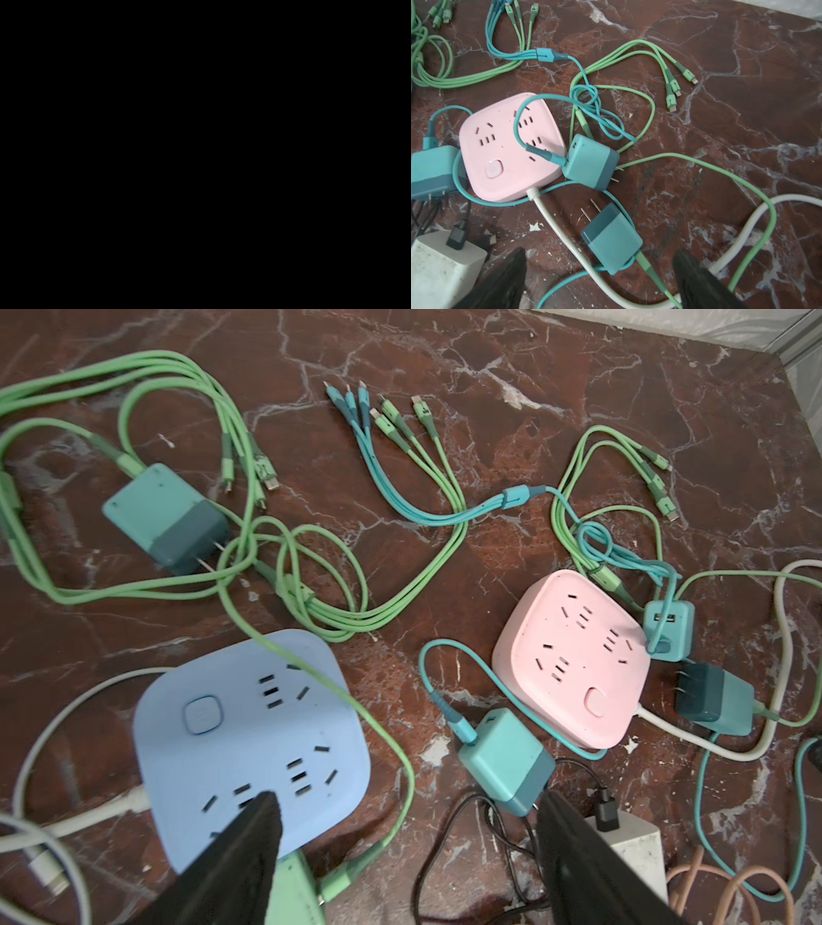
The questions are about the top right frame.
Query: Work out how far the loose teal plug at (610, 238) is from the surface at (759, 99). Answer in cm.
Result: Going straight from the loose teal plug at (610, 238) to the surface at (759, 99) covers 25 cm.
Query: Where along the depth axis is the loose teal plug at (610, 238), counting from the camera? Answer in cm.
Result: The loose teal plug at (610, 238) appears at a camera distance of 16 cm.
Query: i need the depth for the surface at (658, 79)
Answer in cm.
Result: Along the camera's viewing axis, the surface at (658, 79) is 25 cm out.
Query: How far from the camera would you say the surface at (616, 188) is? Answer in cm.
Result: The estimated depth of the surface at (616, 188) from the camera is 20 cm.
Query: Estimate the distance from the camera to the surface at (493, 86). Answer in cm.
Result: Measured from the camera, the surface at (493, 86) is 22 cm away.
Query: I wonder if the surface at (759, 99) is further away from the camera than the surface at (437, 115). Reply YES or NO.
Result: YES
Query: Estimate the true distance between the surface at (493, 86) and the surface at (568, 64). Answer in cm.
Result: The distance from the surface at (493, 86) to the surface at (568, 64) is 11 cm.
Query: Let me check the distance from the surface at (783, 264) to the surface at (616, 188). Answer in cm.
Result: Measured in 3D, the distance from the surface at (783, 264) to the surface at (616, 188) is 18 cm.
